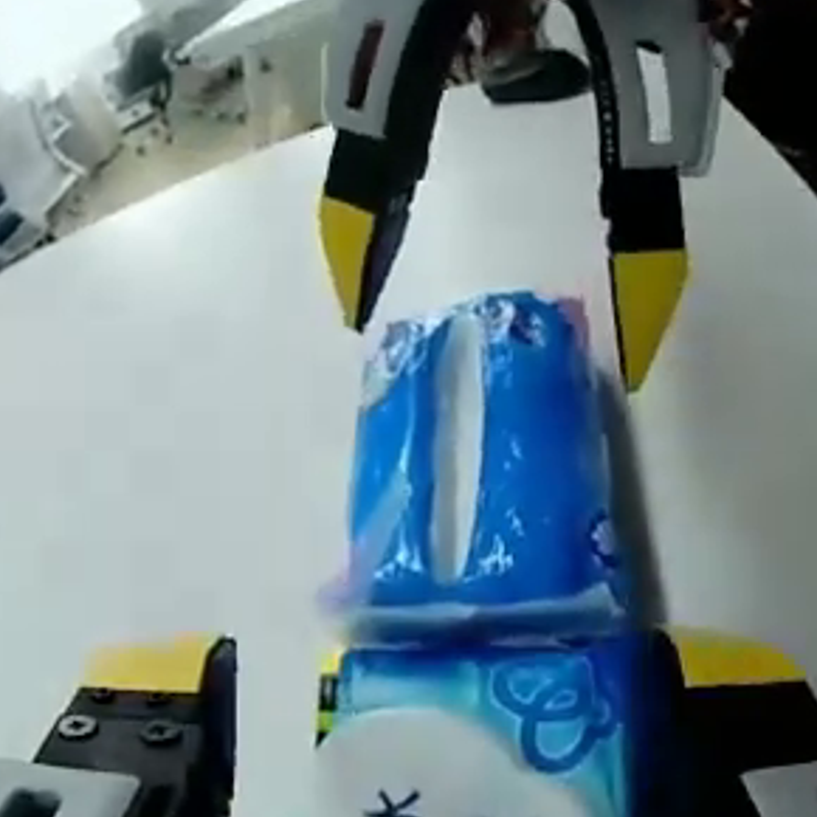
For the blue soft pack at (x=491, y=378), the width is 8 centimeters.
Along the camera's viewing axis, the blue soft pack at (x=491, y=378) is 20 centimeters out.
